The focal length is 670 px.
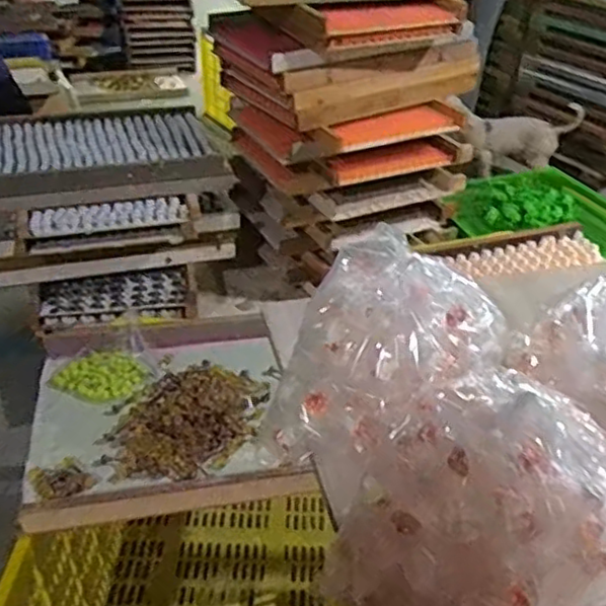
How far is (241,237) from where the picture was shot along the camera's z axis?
1.741 meters

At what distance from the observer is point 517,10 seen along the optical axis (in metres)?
2.453

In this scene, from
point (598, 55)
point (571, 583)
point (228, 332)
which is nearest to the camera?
point (571, 583)

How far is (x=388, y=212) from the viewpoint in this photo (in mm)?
1661

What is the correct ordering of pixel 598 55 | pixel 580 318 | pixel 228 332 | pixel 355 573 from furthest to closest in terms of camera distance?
pixel 598 55 > pixel 228 332 > pixel 580 318 > pixel 355 573

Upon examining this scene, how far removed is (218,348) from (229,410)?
164mm

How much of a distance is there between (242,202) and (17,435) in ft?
2.590

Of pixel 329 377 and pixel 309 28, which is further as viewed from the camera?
pixel 309 28

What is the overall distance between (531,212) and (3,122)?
4.746ft

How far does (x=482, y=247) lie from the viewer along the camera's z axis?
139.0 centimetres

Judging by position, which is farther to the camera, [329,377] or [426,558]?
[329,377]

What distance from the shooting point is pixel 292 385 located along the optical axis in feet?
2.001

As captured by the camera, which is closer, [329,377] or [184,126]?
[329,377]

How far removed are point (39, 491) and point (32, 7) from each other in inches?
74.95

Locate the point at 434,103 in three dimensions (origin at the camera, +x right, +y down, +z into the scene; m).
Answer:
(0.333, -0.501, 1.678)

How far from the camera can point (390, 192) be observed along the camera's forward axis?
1.634 meters

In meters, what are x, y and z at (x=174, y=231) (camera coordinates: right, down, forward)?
(-0.276, -0.157, 1.482)

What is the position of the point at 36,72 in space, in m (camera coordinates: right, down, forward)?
(-0.855, -0.747, 2.213)

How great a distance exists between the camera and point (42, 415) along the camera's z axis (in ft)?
3.377

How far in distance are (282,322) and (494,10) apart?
215.1 centimetres

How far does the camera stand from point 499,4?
96.24 inches

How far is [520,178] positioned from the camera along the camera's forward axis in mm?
2155

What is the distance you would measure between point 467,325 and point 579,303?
0.364 ft
